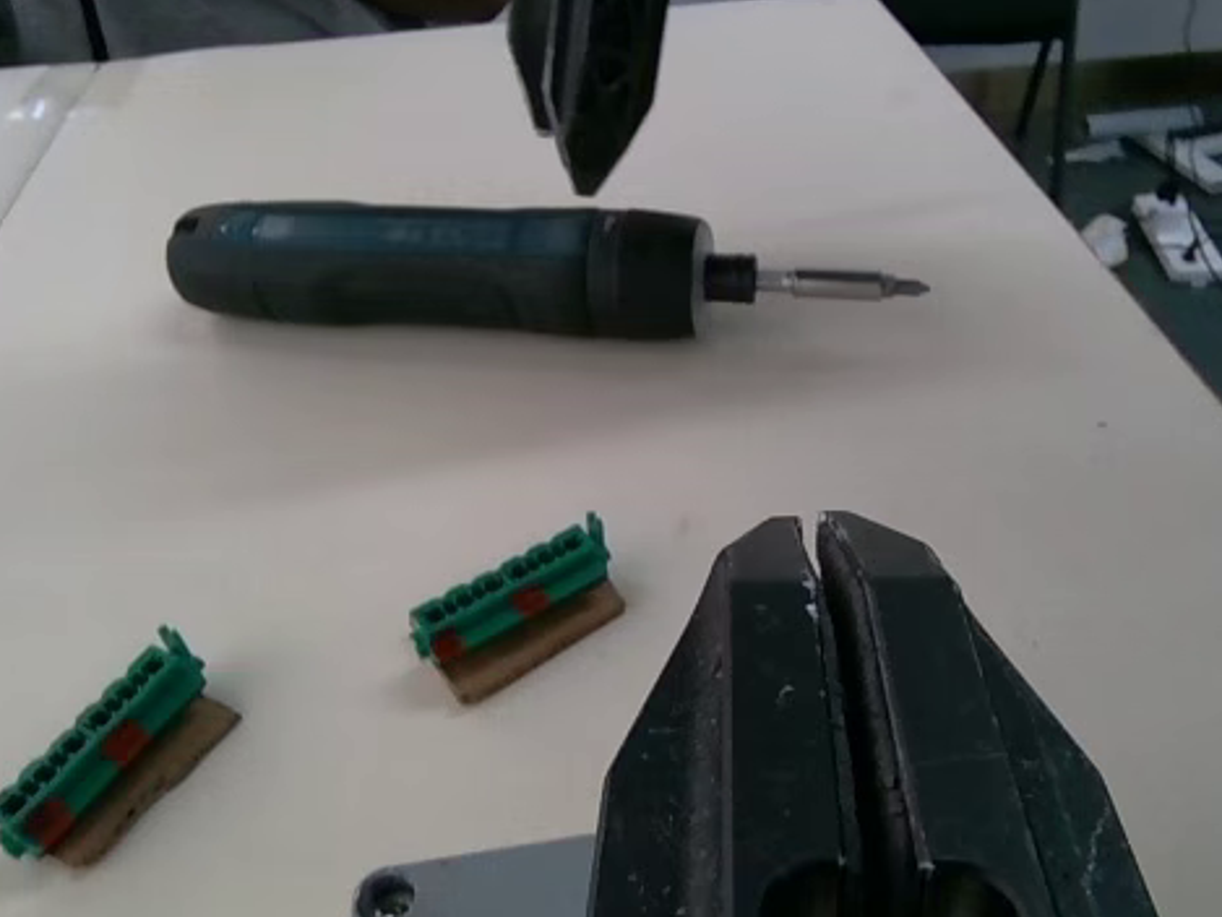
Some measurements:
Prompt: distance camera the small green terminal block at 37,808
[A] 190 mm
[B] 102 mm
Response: [A] 190 mm

